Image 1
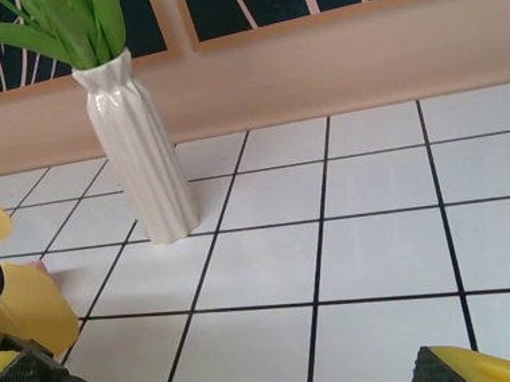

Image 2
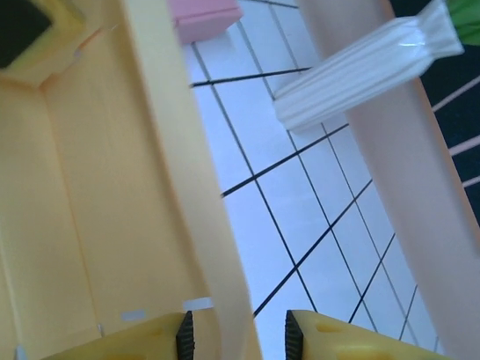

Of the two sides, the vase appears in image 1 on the left.
